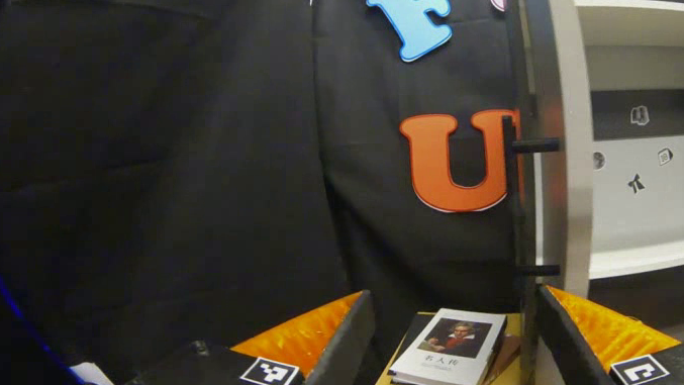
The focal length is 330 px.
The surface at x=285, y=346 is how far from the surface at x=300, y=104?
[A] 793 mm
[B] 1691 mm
[A]
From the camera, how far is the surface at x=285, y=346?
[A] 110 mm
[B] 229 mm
[A]
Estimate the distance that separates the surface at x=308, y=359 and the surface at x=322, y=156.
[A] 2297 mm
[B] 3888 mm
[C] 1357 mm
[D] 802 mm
[D]
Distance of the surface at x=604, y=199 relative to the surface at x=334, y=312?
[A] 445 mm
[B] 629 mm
[B]
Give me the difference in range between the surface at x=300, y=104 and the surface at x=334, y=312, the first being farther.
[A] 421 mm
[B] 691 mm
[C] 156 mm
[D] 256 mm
[B]
